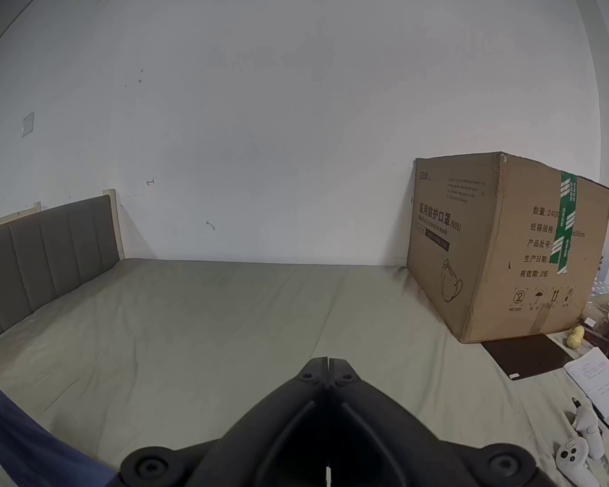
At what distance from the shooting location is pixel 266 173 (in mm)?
1085

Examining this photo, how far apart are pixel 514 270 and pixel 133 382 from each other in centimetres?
92.1

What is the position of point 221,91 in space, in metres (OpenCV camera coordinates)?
(-0.383, -0.681, 0.993)

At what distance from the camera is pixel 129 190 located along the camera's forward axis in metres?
1.142

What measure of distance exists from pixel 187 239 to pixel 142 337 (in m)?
0.687

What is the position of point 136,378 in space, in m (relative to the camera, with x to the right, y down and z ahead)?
(-0.374, 0.286, 0.433)

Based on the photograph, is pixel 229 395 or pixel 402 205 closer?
pixel 229 395

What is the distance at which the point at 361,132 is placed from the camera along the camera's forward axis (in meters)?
1.005

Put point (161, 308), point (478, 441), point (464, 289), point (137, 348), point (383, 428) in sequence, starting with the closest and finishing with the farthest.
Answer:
point (383, 428) < point (478, 441) < point (137, 348) < point (464, 289) < point (161, 308)

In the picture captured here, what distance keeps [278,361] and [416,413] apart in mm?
312

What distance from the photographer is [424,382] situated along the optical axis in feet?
1.448

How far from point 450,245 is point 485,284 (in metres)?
0.202

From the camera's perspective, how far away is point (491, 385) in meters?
0.396

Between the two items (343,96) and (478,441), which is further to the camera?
(343,96)

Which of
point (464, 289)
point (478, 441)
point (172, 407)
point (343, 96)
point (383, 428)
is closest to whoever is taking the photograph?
point (383, 428)

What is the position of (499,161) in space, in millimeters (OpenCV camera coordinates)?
(424, -187, 438)

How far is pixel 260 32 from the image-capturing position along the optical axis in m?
0.901

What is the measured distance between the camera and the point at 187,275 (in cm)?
100.4

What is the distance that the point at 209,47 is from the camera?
93.0 cm

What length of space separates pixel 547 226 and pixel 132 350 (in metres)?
1.094

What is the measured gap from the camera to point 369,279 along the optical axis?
3.207 feet

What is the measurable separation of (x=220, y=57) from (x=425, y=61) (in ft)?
3.025

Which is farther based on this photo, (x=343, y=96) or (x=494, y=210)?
(x=343, y=96)
